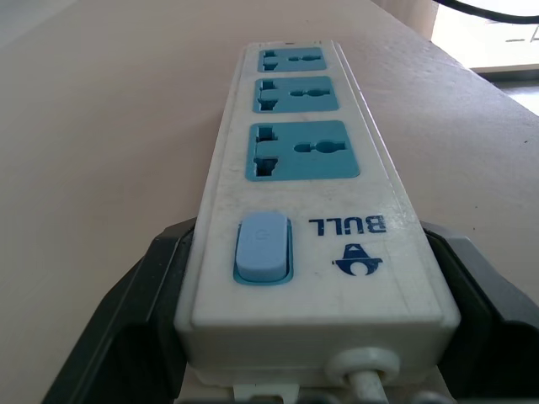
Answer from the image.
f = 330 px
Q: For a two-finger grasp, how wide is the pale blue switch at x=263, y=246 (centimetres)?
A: 1.1 centimeters
